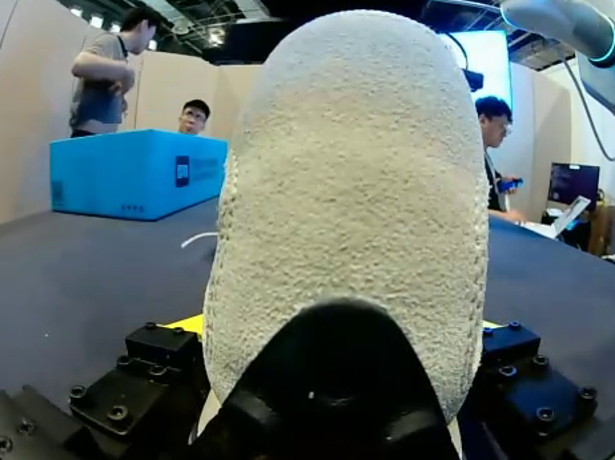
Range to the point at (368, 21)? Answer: 58 millimetres.
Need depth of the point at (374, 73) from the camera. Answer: 57 millimetres.
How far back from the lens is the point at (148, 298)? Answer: 178 millimetres.
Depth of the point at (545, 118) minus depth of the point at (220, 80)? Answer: -691 millimetres.
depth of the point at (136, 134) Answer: 358 millimetres.
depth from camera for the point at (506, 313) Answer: 158 millimetres.
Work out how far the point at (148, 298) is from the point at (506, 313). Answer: 256 millimetres.
